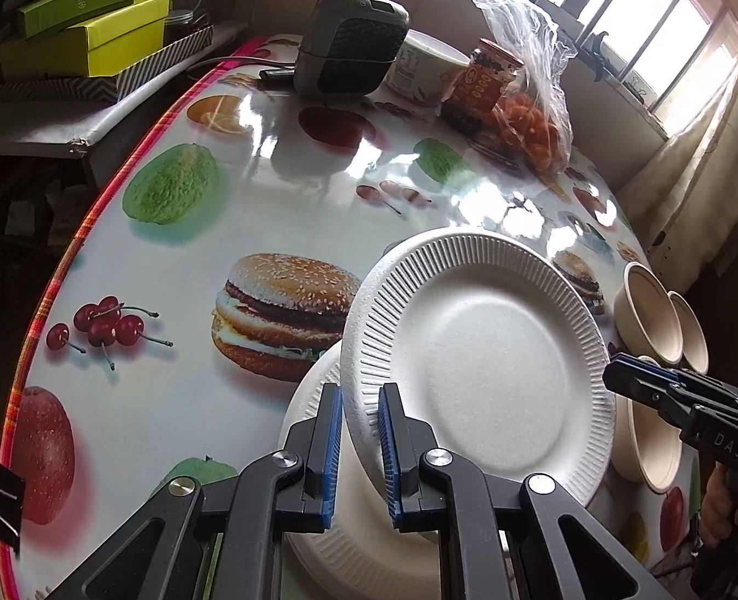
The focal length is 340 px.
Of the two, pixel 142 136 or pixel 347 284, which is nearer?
pixel 347 284

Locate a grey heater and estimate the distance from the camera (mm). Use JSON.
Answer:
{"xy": [348, 46], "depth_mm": 266}

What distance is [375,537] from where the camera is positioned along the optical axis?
0.138 m

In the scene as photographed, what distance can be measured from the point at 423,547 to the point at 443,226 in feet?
0.786

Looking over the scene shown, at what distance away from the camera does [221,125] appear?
256mm

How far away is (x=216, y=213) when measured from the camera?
0.209 metres

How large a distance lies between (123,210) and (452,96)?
0.407 metres

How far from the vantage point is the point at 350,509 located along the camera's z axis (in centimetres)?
14.1

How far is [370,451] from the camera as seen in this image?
0.114m

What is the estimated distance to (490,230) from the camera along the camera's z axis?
0.991ft

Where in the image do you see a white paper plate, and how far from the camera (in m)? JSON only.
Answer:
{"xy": [490, 373], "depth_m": 0.158}

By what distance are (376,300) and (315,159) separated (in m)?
0.180

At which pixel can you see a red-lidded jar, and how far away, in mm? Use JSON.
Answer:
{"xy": [484, 84], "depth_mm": 341}

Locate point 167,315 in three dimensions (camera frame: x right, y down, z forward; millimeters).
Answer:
(-114, 8, 165)

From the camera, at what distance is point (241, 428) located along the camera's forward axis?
15.2 centimetres

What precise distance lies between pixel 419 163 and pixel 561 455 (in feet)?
0.935

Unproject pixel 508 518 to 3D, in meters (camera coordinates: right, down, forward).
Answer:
(0.034, 0.052, 0.063)

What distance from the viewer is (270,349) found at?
0.178 metres

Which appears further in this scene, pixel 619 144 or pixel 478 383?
pixel 619 144

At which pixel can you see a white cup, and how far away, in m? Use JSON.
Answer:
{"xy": [424, 71], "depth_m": 0.365}

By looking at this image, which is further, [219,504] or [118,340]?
[118,340]
